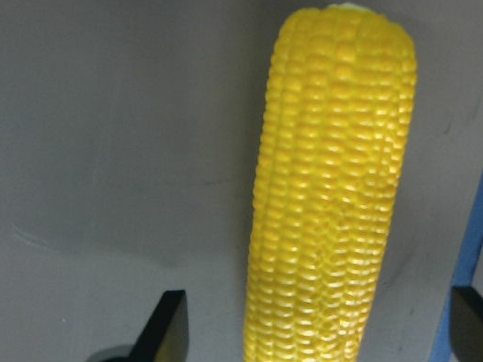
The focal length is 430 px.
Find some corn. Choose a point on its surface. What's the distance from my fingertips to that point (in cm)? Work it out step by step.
Where the fingertips would meet: at (314, 298), depth ≈ 16.0 cm
Corn: at (341, 86), depth ≈ 13.2 cm
Ahead = object depth − fingertip depth = 13.2 − 16.0 = -2.8 cm
Right of the fingertips ≈ 0.6 cm
Down from the fingertips ≈ -7.6 cm
Straight-line distance = √(ahead² + right² + down²) = √((-2.8)² + 0.6² + (-7.6)²) = 8.1 cm
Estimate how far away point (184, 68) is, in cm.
16.8
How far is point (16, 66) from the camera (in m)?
0.161
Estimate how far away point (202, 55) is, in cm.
16.8
